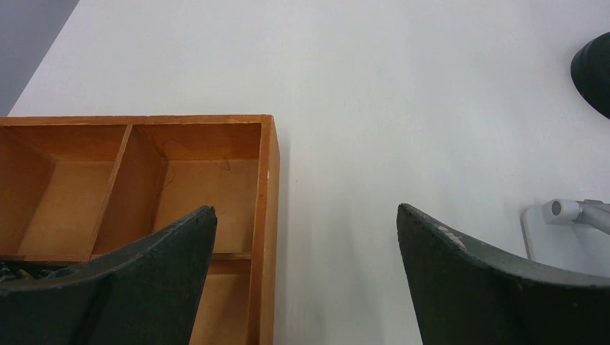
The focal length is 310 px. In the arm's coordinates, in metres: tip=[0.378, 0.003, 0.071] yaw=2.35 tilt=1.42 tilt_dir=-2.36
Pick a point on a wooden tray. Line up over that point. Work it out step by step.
Wooden tray: at (268, 180)
Going straight down, the gripper lands at: (310, 250)
Error right in the picture ≈ -0.021 m
Error up in the picture ≈ 0.027 m
Picture right, in the arm's axes = (cos(yaw), sin(yaw)) = (cos(2.35), sin(2.35)) = (-0.703, 0.711)
Picture up, in the arm's axes = (-sin(yaw), cos(yaw)) = (-0.711, -0.703)
Move = error right * picture right + error up * picture up = -0.021 * (-0.703, 0.711) + 0.027 * (-0.711, -0.703) = (-0.004, -0.034) m
Goal = tip + move = (0.378, 0.003) + (-0.004, -0.034) = (0.374, -0.031) m
Length of the move = sqrt((-0.004)^2 + (-0.034)^2) = 0.034 m
Lined up before the move (within 0.02 m)? 0.034 >= 0.02, so no
